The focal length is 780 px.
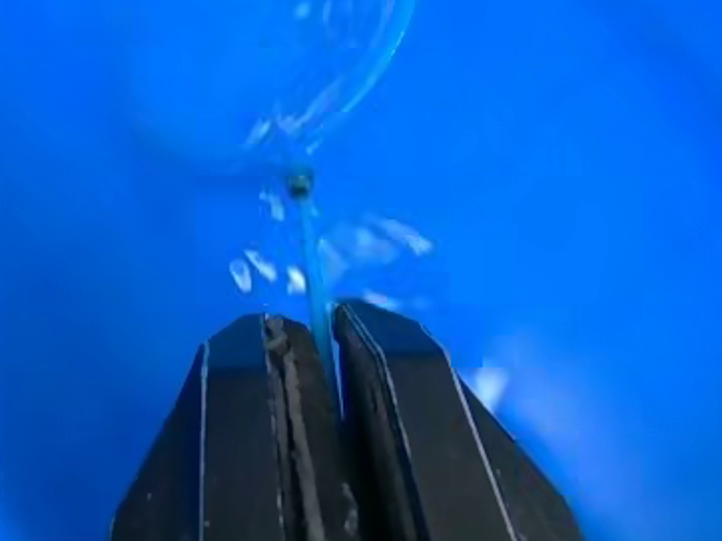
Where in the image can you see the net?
(312, 42)

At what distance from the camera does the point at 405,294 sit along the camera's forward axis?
0.450 ft

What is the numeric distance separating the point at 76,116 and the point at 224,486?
0.105 m

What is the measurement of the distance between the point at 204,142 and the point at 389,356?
80 mm

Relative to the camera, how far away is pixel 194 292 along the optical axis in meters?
0.133

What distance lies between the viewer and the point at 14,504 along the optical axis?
11.6cm

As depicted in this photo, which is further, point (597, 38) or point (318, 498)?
point (597, 38)

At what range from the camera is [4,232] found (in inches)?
5.38

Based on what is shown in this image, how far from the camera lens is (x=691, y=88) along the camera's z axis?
0.512 ft

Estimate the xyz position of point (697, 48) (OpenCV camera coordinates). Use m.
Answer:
(0.064, -0.043, 0.158)

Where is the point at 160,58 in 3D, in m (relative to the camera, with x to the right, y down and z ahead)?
(-0.039, -0.041, 0.147)

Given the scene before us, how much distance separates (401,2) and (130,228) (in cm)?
6.8

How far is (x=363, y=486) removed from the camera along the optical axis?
6.9 centimetres

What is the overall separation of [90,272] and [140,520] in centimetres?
8.3

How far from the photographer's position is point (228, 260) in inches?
5.34

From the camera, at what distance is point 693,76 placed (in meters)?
0.157

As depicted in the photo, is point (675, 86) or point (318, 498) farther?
point (675, 86)

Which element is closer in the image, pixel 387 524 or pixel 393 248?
pixel 387 524
